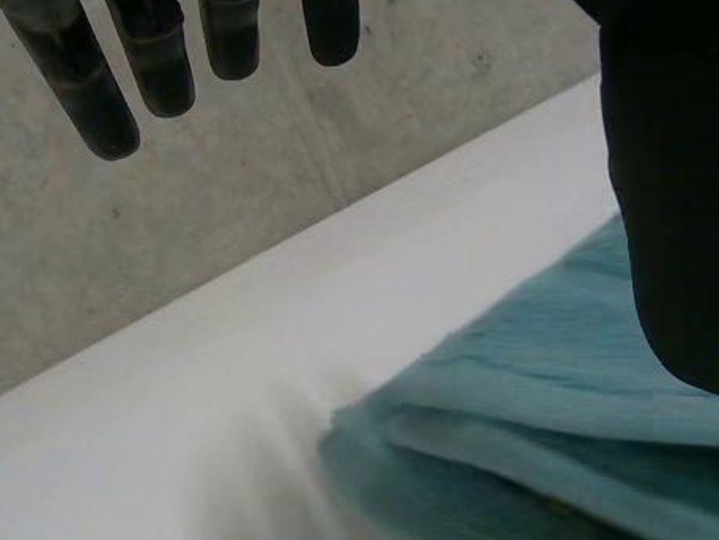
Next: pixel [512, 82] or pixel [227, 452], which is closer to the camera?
Pixel [227, 452].
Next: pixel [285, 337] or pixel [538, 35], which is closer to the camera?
Pixel [285, 337].
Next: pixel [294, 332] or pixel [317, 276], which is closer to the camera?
Pixel [294, 332].
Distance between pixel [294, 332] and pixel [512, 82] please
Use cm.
About 44.0 cm.
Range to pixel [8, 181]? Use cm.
About 54.2 cm.
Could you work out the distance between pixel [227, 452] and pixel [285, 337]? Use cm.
About 11.7 cm.
